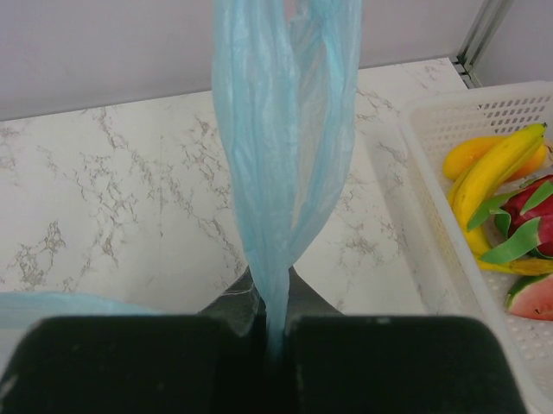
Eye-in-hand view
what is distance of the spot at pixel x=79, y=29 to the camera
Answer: Around 489 mm
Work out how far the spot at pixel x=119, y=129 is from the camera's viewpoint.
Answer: Around 556 mm
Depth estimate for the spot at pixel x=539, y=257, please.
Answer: Around 358 mm
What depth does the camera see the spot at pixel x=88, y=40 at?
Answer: Around 504 mm
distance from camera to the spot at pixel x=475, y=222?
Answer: Around 363 mm
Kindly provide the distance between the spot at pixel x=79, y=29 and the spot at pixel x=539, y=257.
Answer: Around 664 mm
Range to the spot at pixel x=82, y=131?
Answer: Around 558 mm
